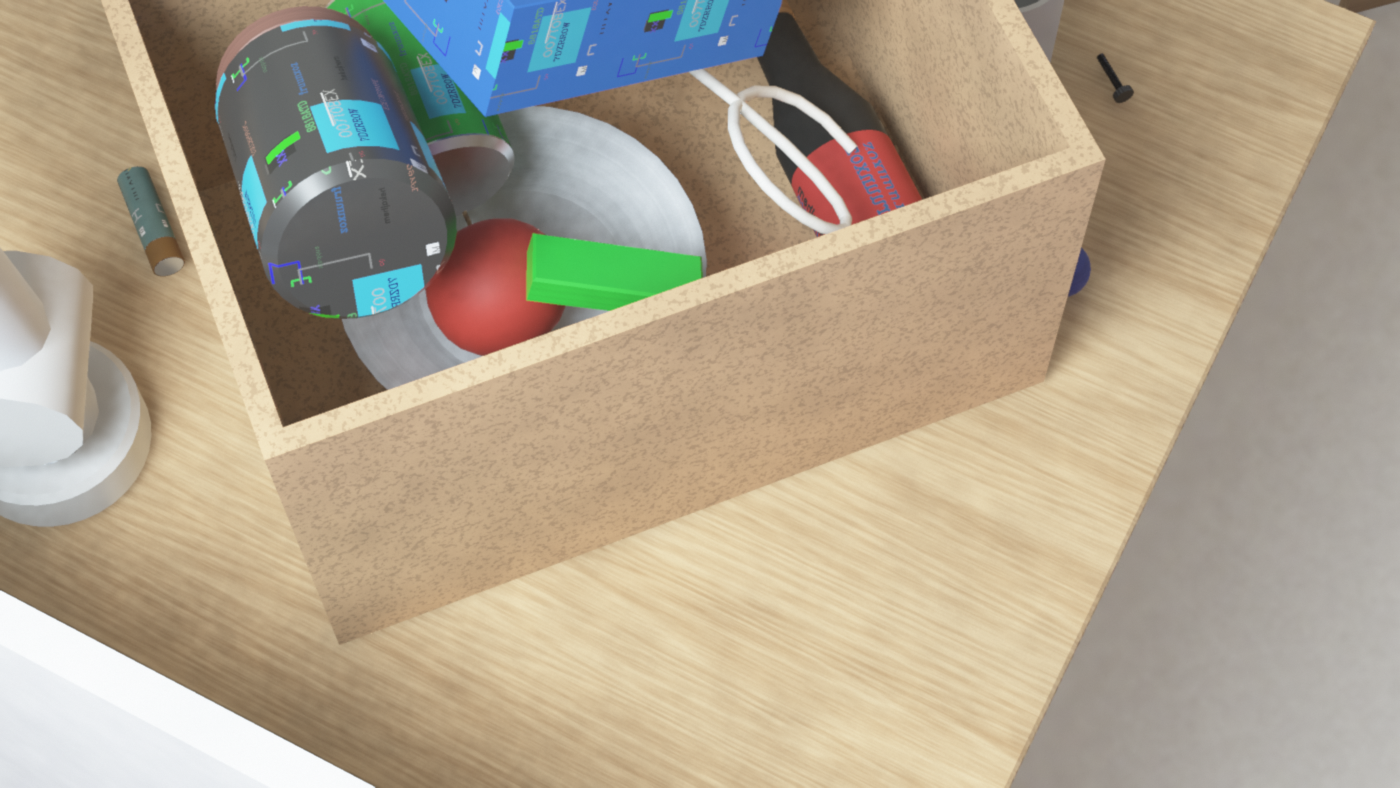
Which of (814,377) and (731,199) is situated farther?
(731,199)

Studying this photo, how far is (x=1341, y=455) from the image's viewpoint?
2.073 meters

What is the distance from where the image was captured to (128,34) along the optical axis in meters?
1.082

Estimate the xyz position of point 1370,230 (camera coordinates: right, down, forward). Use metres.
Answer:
(0.636, -0.155, 2.180)

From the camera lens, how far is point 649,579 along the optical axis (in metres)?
1.195

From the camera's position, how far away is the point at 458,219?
3.969ft

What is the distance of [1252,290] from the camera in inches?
84.68

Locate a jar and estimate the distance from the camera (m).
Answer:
(331, 165), 0.991 m

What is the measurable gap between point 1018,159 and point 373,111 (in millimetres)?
317

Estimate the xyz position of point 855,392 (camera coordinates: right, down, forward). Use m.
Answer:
(0.078, -0.001, 1.159)

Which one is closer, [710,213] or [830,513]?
[830,513]

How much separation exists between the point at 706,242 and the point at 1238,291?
11.63 inches

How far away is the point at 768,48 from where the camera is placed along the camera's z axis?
1291 mm

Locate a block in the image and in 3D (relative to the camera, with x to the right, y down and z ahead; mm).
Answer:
(602, 272), at (-47, -59, 1110)

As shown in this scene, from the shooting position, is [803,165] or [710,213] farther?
[710,213]

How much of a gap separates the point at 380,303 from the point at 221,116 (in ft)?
0.405

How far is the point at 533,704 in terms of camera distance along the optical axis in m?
1.164

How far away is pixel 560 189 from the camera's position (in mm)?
1217

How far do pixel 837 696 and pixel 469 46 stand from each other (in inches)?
14.79
